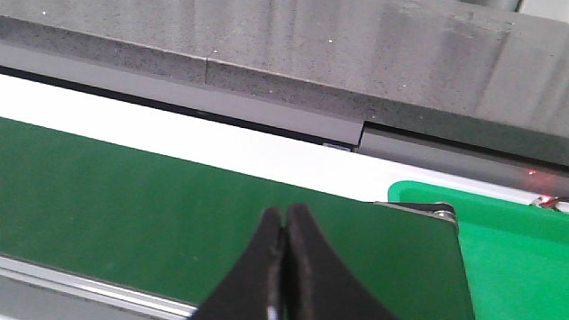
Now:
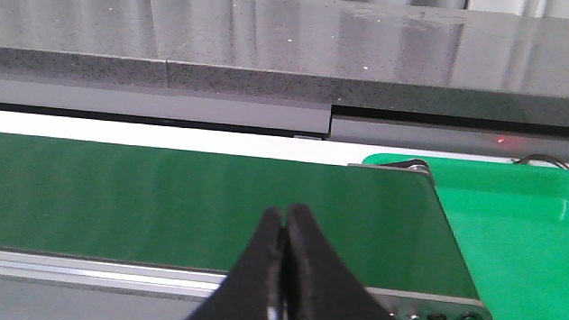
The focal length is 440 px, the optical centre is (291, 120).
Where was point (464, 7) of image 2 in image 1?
[517, 7]
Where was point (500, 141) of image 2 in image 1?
[531, 173]
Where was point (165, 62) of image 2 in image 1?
[205, 60]
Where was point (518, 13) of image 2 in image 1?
out of view
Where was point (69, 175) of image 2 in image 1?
[110, 186]
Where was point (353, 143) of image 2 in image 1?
[382, 159]
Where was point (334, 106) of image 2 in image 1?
[366, 122]
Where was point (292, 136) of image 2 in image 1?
[321, 144]
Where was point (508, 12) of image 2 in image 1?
[561, 20]
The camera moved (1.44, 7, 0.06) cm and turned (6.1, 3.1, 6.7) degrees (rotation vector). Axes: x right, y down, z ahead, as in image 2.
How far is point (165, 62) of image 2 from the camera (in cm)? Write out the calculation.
Match in image 1: (205, 60)
Lens distortion: small
Without the rotation = (205, 60) rotated by (-6.1, -3.1, -6.7) degrees = (177, 119)
Disparity in y = 119 - 62 = 57 px
Pixels from centre = 119 - 120 = -1 px
Depth = (focal length × move down - pixels from centre × move ahead) / disparity = (440 × 7 - (-1) × 0.06) / 57 = (3080 - (-0.06)) / 57 = 3080.06 / 57 = 54.0 cm
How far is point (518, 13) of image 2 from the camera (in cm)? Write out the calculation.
Match in image 1: out of view, so can't triangulate
Depth by eye ≈ 95.4 cm
